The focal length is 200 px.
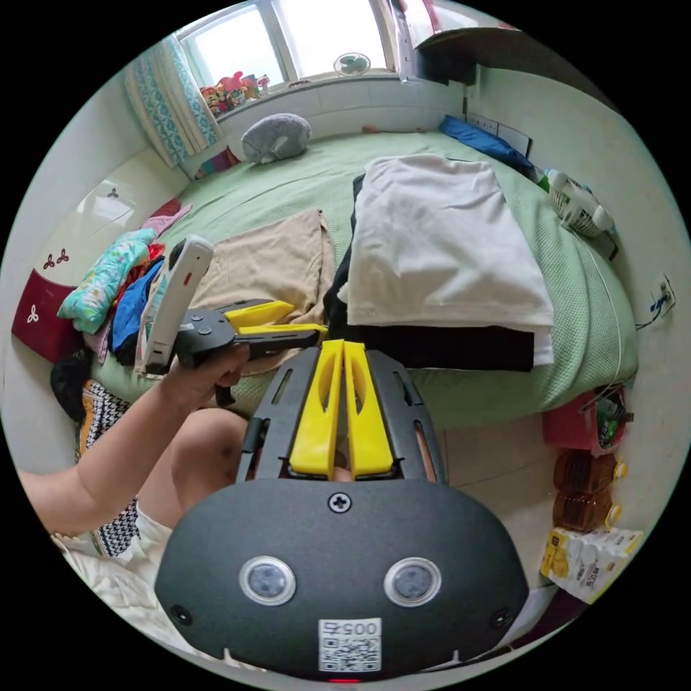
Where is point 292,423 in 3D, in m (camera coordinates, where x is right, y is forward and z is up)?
(-0.020, 0.071, -0.028)

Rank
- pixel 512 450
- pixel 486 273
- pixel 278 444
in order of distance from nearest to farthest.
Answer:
pixel 278 444 → pixel 486 273 → pixel 512 450

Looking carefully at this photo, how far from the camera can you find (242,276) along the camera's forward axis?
1.263 feet

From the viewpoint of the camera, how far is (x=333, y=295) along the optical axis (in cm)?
23.8

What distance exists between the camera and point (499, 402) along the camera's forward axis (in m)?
0.250

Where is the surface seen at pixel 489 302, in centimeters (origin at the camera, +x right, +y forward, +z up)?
(14.6, 17.1, 4.8)

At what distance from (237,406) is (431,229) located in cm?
38.7

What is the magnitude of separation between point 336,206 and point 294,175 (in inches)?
16.94

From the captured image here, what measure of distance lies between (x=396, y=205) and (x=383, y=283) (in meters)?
0.104

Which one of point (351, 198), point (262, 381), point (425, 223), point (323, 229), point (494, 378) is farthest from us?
point (351, 198)

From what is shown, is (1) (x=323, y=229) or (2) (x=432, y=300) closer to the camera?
(2) (x=432, y=300)

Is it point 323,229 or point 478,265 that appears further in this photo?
point 323,229

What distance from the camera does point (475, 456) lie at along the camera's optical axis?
0.573 m

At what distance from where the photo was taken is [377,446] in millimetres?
66

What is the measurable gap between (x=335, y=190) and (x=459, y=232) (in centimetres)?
45.1

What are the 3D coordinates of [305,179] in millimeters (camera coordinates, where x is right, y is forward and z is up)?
(-146, 559, 608)

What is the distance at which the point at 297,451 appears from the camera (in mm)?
63

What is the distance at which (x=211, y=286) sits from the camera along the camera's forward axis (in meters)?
0.396

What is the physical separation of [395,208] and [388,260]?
7.6 cm

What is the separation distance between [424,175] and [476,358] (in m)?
0.263

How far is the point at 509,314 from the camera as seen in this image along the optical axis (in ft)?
0.547

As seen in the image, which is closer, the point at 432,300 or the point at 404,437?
the point at 404,437

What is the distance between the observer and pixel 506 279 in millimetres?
158
